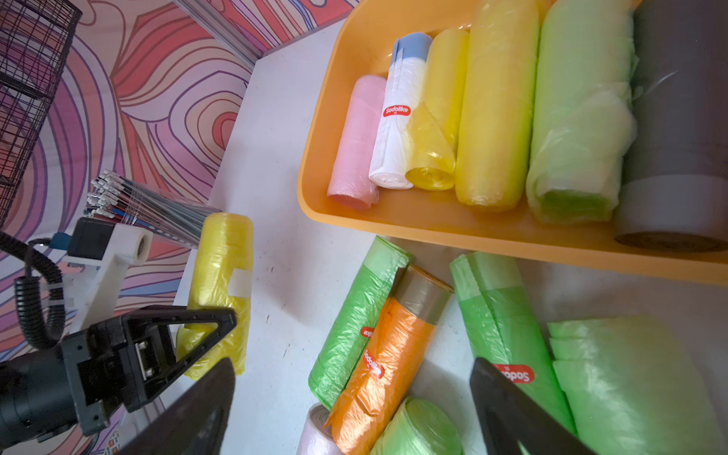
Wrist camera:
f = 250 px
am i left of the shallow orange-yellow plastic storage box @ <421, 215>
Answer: Yes.
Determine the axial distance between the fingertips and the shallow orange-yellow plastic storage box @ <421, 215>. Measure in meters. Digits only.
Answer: 0.171
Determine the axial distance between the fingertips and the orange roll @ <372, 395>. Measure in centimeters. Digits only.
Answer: 6.4
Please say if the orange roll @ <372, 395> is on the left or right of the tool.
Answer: right
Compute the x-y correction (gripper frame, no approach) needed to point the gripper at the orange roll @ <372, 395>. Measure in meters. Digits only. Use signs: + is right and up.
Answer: (0.016, -0.116)
